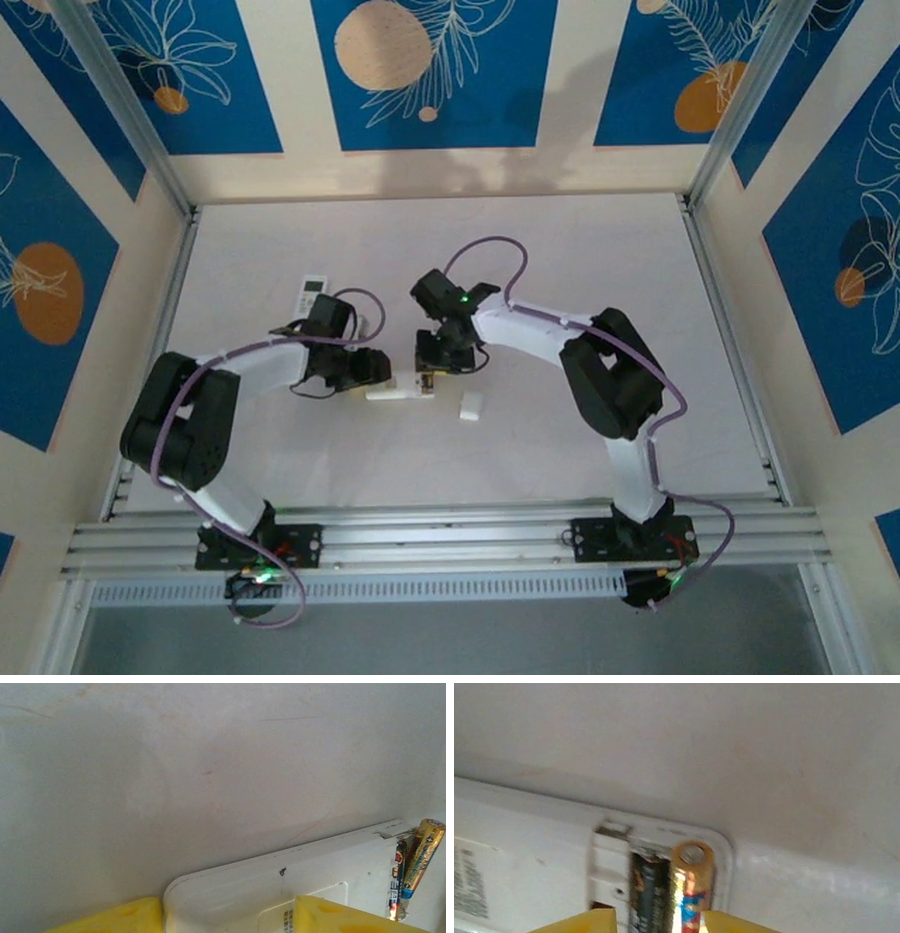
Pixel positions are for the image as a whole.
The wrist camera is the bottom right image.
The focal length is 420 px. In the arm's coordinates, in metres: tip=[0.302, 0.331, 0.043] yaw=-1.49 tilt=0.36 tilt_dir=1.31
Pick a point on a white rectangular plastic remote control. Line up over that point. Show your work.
White rectangular plastic remote control: pixel (506, 854)
Where the gripper would land: (678, 893)
Offset right in the image: about -0.049 m
Offset up in the image: about 0.004 m
Image right, in the arm's axes = (cos(yaw), sin(yaw)) = (cos(-1.49), sin(-1.49)) = (0.081, -0.997)
Image up, in the arm's axes = (-sin(yaw), cos(yaw)) = (0.997, 0.081)
Move = offset right * image right + offset up * image up = -0.049 * (0.081, -0.997) + 0.004 * (0.997, 0.081) = (0.000, 0.049) m
Target = tip + move = (0.302, 0.331) + (0.000, 0.049) = (0.302, 0.380) m
Distance to move = sqrt(0.000^2 + 0.049^2) = 0.049 m
Lined up already (within 0.02 m)? 0.049 >= 0.02, so no
